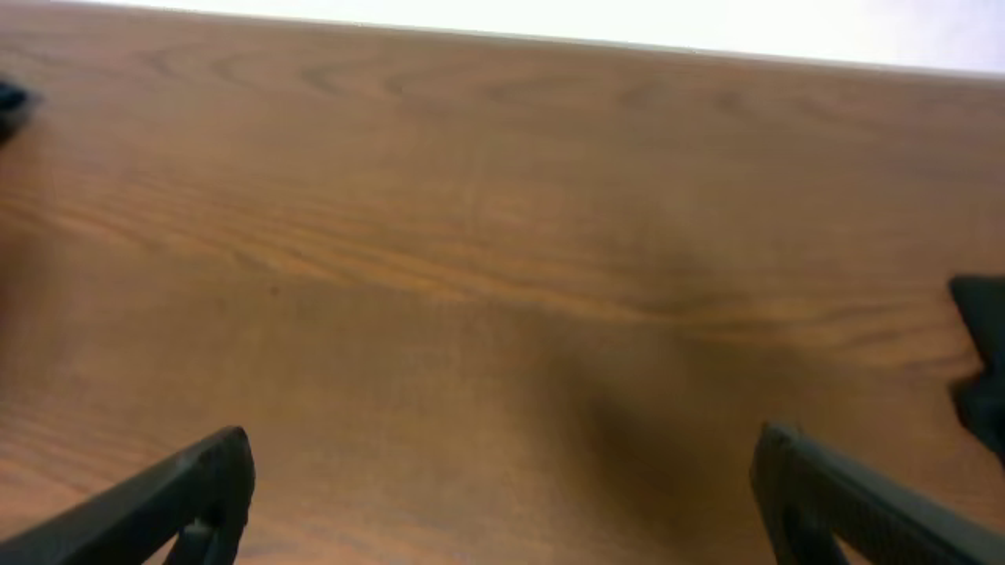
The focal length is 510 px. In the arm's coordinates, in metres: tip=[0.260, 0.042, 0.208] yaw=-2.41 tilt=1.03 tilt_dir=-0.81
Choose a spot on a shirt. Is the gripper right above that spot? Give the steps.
Shirt: at (983, 374)
Going straight down, the gripper lands: below the image
Gap right in the image ~ 0.301 m
Gap up in the image ~ 0.110 m
Image right, in the arm's axes = (cos(yaw), sin(yaw)) = (cos(-2.41), sin(-2.41)) = (-0.744, -0.668)
Image up, in the arm's axes = (-sin(yaw), cos(yaw)) = (0.668, -0.744)
Move = gap right * image right + gap up * image up = 0.301 * (-0.744, -0.668) + 0.110 * (0.668, -0.744) = (-0.150, -0.283) m
Goal = tip + move = (0.260, 0.042) + (-0.150, -0.283) = (0.110, -0.241) m
Length of the move = sqrt((-0.150)**2 + (-0.283)**2) = 0.320 m
Lined up (within 0.02 m)? 0.320 >= 0.02, so no
